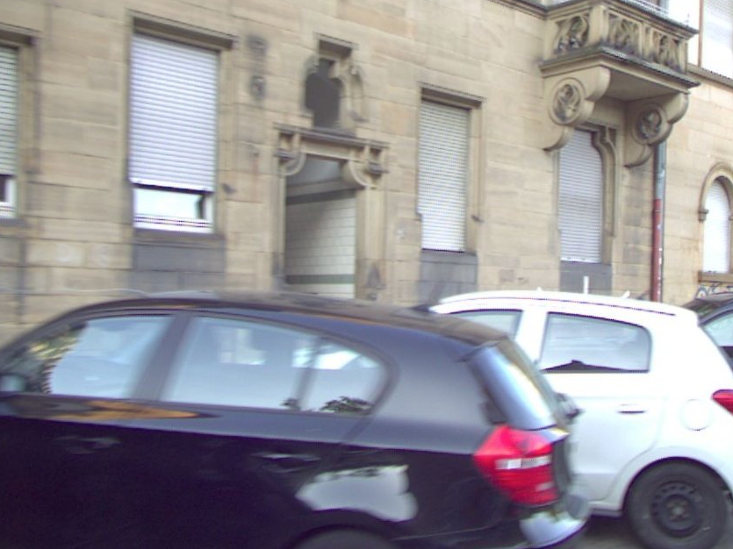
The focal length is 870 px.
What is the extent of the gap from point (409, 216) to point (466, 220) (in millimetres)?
1323

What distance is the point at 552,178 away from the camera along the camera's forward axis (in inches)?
537

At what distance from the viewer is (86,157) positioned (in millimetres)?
8721

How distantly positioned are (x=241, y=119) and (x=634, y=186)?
7993mm

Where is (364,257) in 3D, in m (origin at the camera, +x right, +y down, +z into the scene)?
(-0.03, -0.21, 11.37)

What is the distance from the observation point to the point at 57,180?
28.0 feet

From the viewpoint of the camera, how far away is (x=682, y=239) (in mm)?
16221

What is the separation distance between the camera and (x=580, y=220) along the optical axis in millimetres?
14535

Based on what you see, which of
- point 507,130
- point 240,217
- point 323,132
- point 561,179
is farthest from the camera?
point 561,179

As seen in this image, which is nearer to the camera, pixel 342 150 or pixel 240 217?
pixel 240 217

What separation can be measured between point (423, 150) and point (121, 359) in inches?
349

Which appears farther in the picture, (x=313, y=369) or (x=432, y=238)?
(x=432, y=238)

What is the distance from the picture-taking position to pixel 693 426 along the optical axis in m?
5.08

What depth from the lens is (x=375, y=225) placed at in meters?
11.4

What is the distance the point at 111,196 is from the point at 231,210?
1418mm

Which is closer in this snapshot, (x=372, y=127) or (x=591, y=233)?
(x=372, y=127)

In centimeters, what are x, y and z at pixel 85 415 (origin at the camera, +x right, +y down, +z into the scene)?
(-113, 54, 346)

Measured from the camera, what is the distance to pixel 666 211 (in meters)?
15.8

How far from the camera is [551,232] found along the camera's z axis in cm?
1363

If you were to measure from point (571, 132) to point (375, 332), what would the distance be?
38.5 ft

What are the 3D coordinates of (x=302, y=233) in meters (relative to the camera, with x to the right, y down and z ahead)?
(-0.93, -0.56, 12.52)

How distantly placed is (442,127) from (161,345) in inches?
368

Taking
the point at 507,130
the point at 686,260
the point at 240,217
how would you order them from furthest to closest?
the point at 686,260 → the point at 507,130 → the point at 240,217
